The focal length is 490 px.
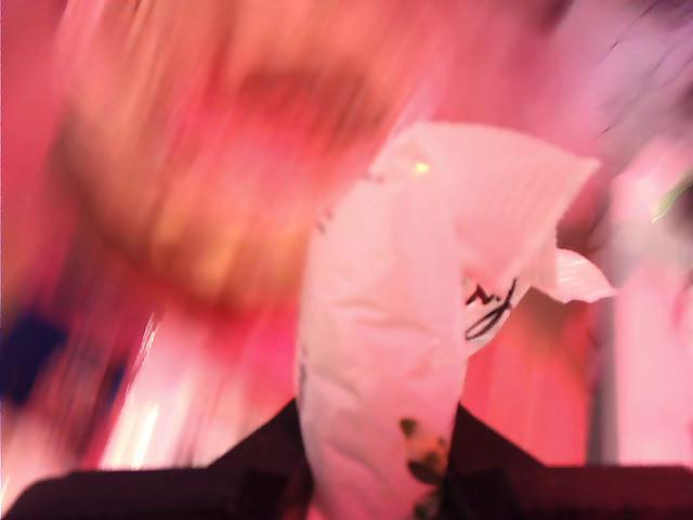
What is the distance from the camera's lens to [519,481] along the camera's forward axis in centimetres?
5.6

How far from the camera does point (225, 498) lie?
5.4cm

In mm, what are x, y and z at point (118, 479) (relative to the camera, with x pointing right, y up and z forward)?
(-27, -25, 57)

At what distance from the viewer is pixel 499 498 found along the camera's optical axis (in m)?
0.06

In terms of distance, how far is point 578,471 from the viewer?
56 millimetres

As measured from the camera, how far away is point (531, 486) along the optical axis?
54 mm

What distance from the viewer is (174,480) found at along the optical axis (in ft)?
0.19

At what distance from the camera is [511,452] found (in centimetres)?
8.3

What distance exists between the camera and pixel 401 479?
0.07m

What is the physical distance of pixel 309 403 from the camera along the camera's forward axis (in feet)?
0.26

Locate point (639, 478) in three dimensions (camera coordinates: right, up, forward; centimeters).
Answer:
(3.2, -2.4, 5.5)

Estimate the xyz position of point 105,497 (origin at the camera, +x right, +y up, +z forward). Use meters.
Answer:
(-0.028, -0.026, 0.054)
